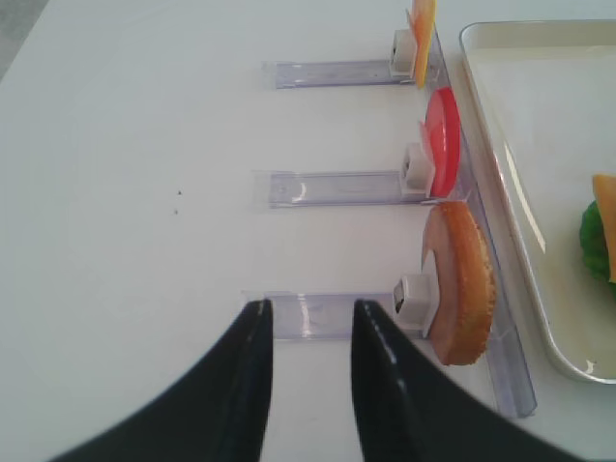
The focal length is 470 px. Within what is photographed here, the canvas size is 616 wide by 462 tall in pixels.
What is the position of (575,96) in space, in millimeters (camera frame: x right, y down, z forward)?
(231, -117, 407)

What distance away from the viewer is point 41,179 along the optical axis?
0.40m

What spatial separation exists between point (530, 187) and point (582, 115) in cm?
9.5

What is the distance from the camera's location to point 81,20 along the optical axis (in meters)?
0.53

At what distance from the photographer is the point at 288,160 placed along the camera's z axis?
0.40 metres

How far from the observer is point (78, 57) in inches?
19.36

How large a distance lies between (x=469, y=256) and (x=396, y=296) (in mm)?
75

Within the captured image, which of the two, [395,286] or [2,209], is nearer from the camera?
[395,286]

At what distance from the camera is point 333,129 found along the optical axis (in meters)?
0.41

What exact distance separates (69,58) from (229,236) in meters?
0.30

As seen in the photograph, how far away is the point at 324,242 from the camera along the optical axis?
0.35 meters

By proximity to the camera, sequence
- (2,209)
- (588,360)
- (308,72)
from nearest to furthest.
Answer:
(588,360) → (2,209) → (308,72)

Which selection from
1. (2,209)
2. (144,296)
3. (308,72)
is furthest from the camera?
(308,72)

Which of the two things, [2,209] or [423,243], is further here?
[2,209]

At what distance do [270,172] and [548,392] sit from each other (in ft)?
0.81

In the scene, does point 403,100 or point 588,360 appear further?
point 403,100

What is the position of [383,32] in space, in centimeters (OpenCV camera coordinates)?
(7.9, -20.7, 48.7)

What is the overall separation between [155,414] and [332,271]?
269 mm

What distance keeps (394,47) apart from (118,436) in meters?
0.43

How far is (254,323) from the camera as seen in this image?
102 millimetres

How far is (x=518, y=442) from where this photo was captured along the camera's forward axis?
0.06 meters

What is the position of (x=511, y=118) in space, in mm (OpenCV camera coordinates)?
(172, -95, 399)

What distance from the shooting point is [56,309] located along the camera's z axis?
0.34 metres
